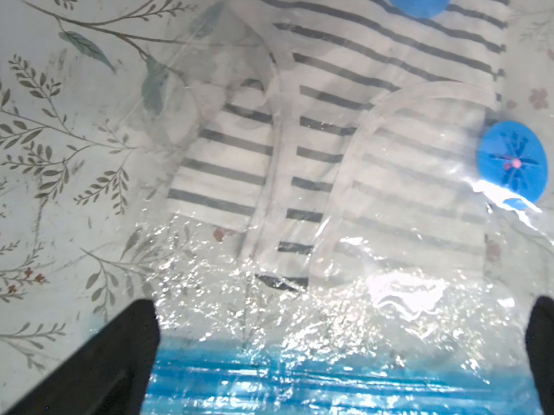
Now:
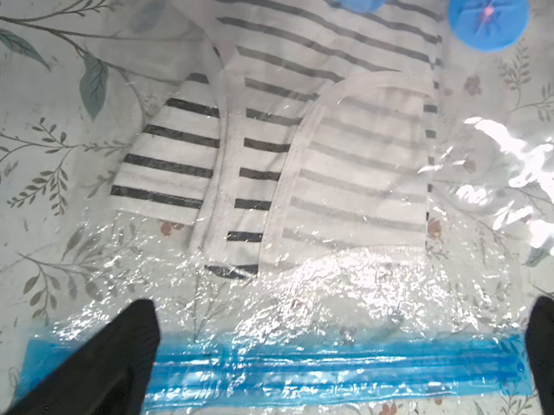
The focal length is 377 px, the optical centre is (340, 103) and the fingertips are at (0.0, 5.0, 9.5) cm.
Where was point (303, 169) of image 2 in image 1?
[356, 182]
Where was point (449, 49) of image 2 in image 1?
[513, 58]
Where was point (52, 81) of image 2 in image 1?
[117, 83]
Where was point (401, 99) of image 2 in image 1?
[461, 112]
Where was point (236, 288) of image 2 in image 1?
[285, 300]
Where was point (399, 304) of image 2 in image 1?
[453, 331]
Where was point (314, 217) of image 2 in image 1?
[366, 232]
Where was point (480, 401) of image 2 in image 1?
out of view
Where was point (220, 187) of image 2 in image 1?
[273, 196]
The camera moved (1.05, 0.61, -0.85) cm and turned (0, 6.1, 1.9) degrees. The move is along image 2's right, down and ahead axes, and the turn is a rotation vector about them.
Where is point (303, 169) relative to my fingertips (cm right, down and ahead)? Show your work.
Match in image 1: (356, 182)
Lens distortion: small
With the camera's turn undone = (356, 182) rotated by (0, -6.1, -1.9) degrees = (318, 182)
Disparity in x = 318 - 303 = 15 px
Pixels from centre = 318 - 340 = -22 px
Depth = (focal length * move right - pixels from centre * move ahead) / disparity = (377 * 1.05 - (-22) * (-0.85)) / 15 = (395.85 - 18.7) / 15 = 377.15 / 15 = 25.1 cm
Right of the camera ≈ -2.4 cm
Down from the camera ≈ 4.1 cm
Offset = (right, down, depth) - fingertips = (-2.4, 4.1, 25.1) - (0.0, 5.0, 9.5) = (-2.4, -0.9, 15.6) cm
Would the fingertips close on that exact spot? no
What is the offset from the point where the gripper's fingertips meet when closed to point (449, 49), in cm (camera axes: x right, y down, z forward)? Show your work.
Match in image 1: (513, 58)
Lens distortion: small
With the camera's turn undone = (513, 58) rotated by (0, -6.1, -1.9) degrees = (465, 55)
Disparity in x = 465 - 449 = 16 px
Pixels from centre = 465 - 340 = 125 px
Depth = (focal length * move right - pixels from centre * move ahead) / disparity = (377 * 1.05 - 125 * (-0.85)) / 16 = (395.85 - (-106.25)) / 16 = 502.1 / 16 = 31.4 cm
Right of the camera ≈ 9.1 cm
Down from the camera ≈ -4.3 cm
Offset = (right, down, depth) - fingertips = (9.1, -4.3, 31.4) - (0.0, 5.0, 9.5) = (9.1, -9.3, 21.9) cm
Would the fingertips close on that exact spot? no
